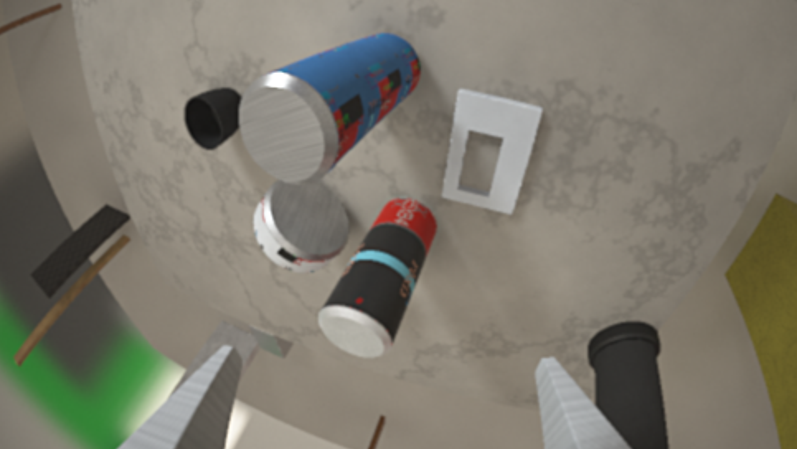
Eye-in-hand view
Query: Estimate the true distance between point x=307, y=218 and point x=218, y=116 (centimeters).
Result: 12.1
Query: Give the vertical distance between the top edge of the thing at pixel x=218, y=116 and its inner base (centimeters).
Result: 3.4
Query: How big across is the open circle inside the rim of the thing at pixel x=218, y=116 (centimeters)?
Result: 5.1
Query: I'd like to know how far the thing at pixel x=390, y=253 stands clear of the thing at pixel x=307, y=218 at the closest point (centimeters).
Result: 2.2
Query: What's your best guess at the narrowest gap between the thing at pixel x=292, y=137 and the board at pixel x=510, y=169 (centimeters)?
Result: 2.9
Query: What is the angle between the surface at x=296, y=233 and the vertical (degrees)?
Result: 0
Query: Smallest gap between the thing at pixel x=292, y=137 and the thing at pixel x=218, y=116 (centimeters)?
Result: 11.9
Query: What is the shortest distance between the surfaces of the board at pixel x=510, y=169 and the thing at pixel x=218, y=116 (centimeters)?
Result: 19.4
